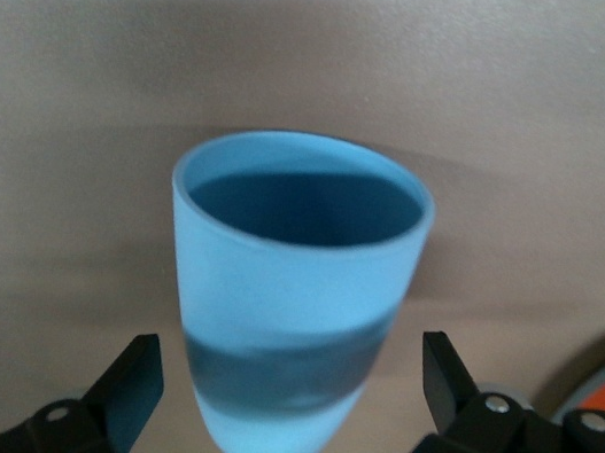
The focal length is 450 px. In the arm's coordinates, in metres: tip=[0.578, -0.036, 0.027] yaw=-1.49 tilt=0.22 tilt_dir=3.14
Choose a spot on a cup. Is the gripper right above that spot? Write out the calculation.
Cup: pixel (302, 228)
Where the gripper would land: (292, 341)
Gap right in the picture ≈ 0.004 m
Gap up in the picture ≈ 0.035 m
Picture right, in the arm's axes = (cos(yaw), sin(yaw)) = (cos(-1.49), sin(-1.49)) = (0.081, -0.997)
Picture up, in the arm's axes = (-sin(yaw), cos(yaw)) = (0.997, 0.081)
Move = gap right * picture right + gap up * picture up = 0.004 * (0.081, -0.997) + 0.035 * (0.997, 0.081) = (0.035, -0.001) m
Target = tip + move = (0.578, -0.036) + (0.035, -0.001) = (0.613, -0.037) m
Length of the move = sqrt(0.035^2 + (-0.001)^2) = 0.035 m
Lined up (within 0.02 m)? 0.035 >= 0.02, so no
